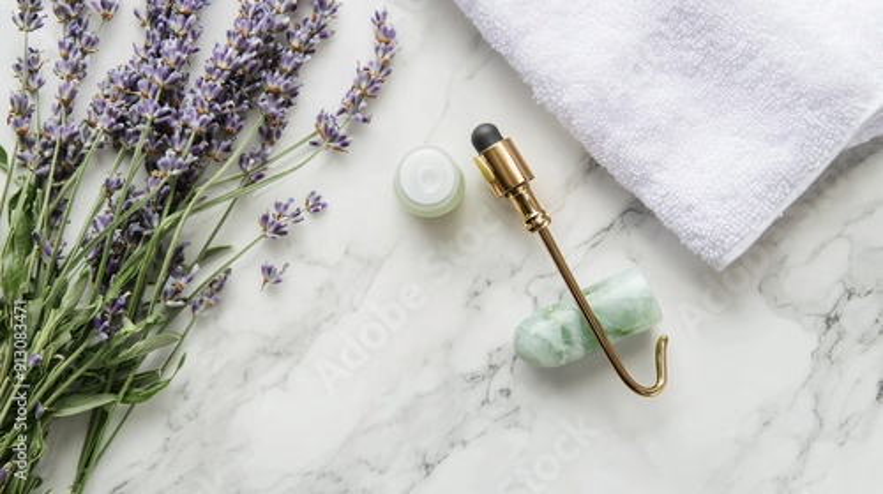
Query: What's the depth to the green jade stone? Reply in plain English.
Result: Looks like 24.7 inches.
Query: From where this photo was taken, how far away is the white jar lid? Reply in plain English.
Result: Estimated at 24.6 inches.
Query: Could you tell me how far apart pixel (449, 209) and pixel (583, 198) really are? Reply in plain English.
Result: Straight line: 2.3 inches.
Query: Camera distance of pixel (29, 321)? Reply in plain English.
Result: Roughly 23.2 inches.
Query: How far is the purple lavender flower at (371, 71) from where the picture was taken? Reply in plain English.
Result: 25.1 inches from the camera.
